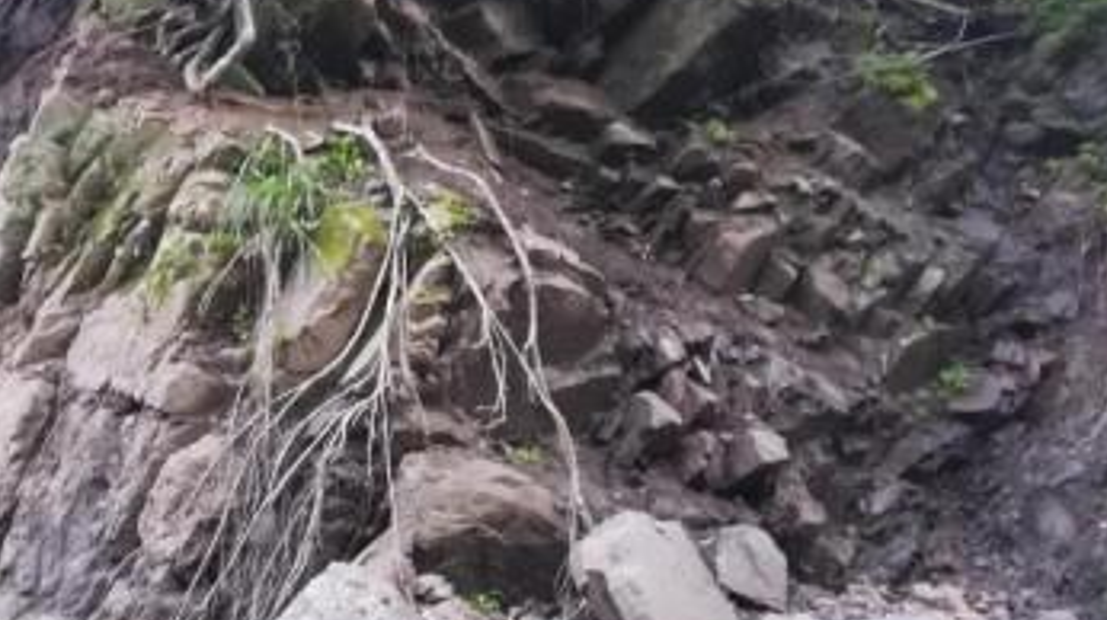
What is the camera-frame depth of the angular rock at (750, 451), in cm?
538.3
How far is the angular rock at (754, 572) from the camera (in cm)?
482.8
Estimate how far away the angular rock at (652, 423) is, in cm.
529.3
